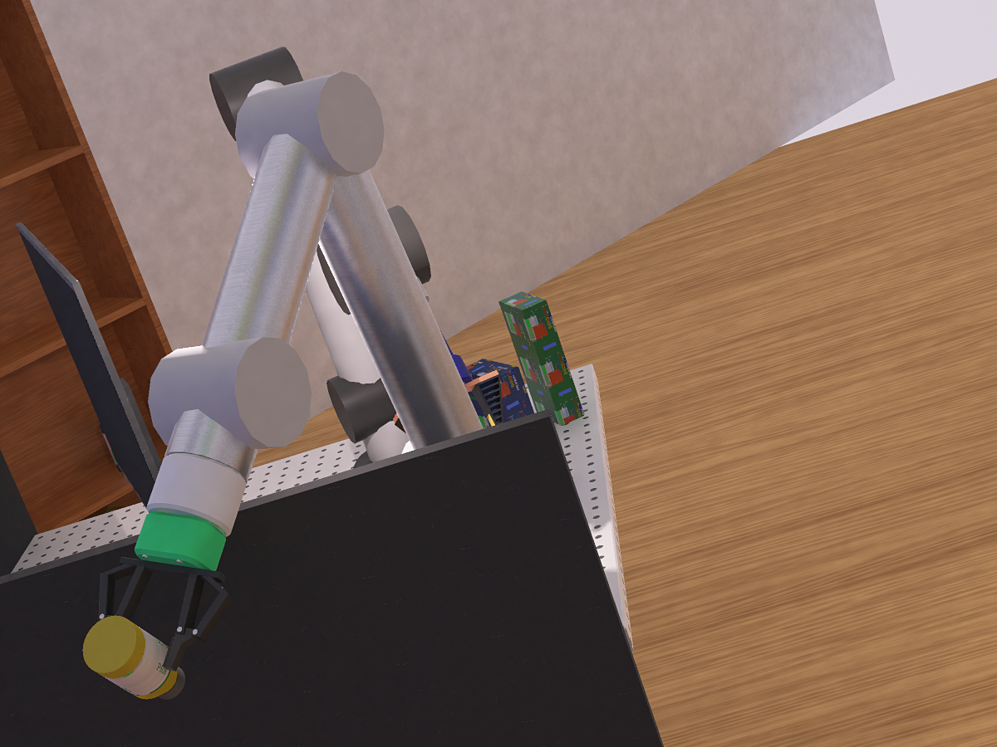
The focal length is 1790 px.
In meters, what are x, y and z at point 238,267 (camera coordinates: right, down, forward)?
(-0.234, -0.095, 1.602)

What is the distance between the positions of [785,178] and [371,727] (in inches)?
185.17

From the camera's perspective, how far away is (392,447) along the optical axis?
2.40m

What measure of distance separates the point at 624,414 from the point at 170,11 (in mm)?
1729

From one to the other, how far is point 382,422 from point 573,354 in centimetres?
271.9

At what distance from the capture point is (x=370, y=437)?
2402mm

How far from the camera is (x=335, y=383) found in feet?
7.81

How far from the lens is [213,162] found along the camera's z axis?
508.2 cm

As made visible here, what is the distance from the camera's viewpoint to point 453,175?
5629mm

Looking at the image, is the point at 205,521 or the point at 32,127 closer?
the point at 205,521

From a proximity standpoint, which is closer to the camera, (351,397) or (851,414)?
(351,397)

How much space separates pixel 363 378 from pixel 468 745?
30.81 inches

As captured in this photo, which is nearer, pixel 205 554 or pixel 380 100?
pixel 205 554

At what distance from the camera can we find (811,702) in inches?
116.19

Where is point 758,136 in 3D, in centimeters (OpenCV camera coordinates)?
(94.6, -86.4, 650.8)

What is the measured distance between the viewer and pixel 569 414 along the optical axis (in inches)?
95.43

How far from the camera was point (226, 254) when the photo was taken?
16.800 ft

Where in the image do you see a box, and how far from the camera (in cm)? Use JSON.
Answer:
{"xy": [542, 357], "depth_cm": 239.4}
